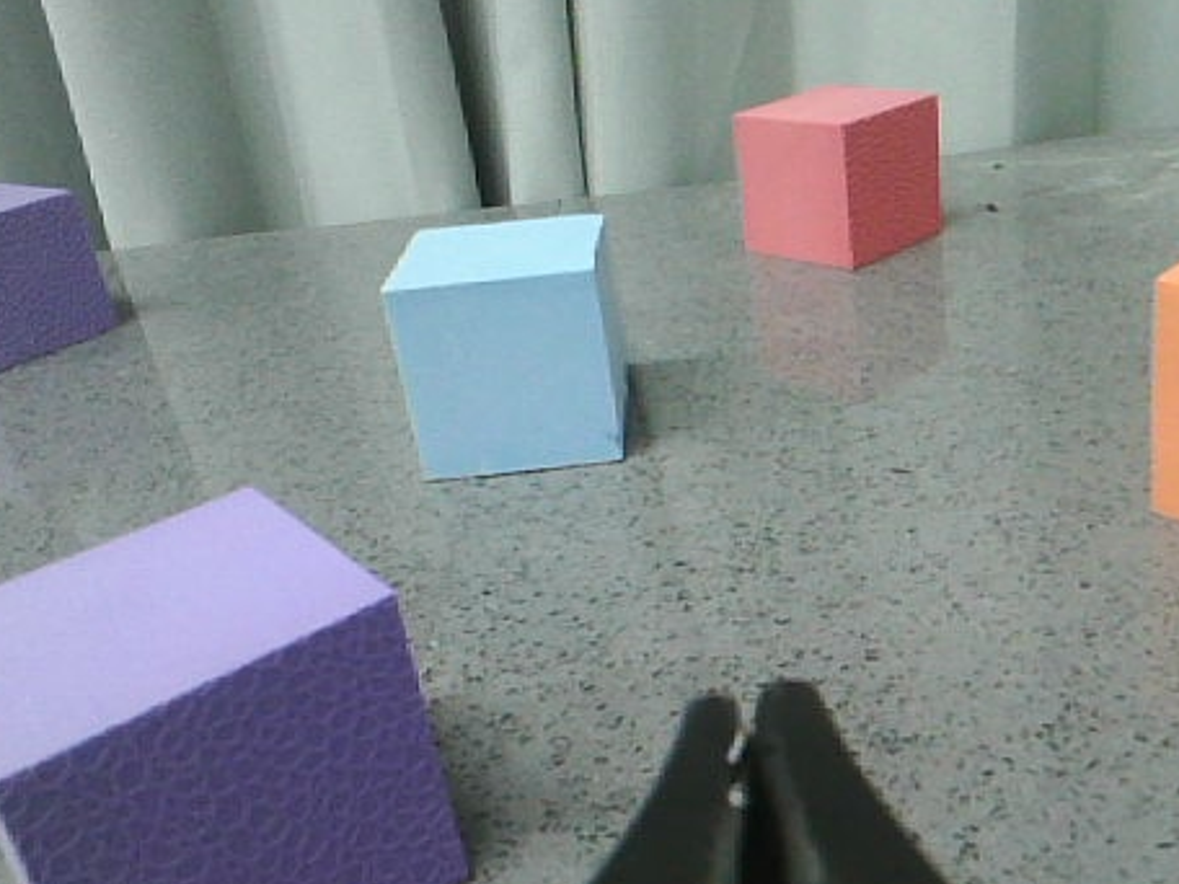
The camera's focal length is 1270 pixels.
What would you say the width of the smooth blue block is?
6.4 centimeters

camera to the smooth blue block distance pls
36.3 centimeters

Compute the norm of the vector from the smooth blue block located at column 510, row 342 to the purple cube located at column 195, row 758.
19.1 centimeters

